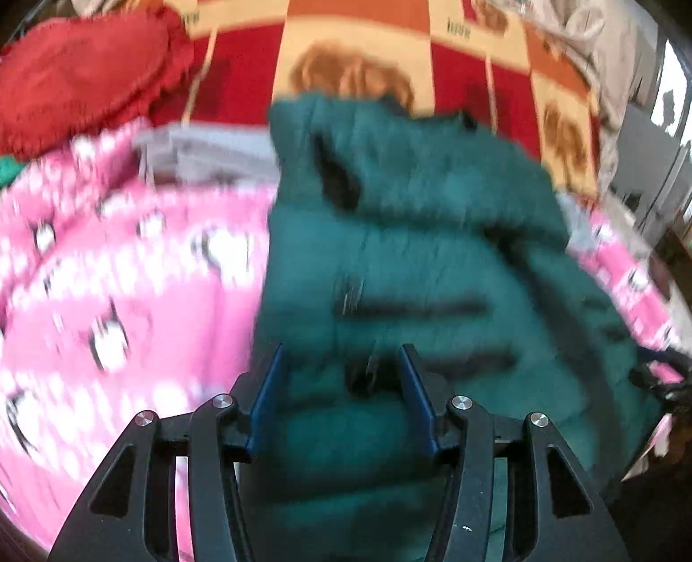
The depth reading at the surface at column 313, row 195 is 24 cm.
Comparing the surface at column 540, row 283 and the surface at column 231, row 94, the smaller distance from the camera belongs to the surface at column 540, row 283.
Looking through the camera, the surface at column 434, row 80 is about 37 cm away.
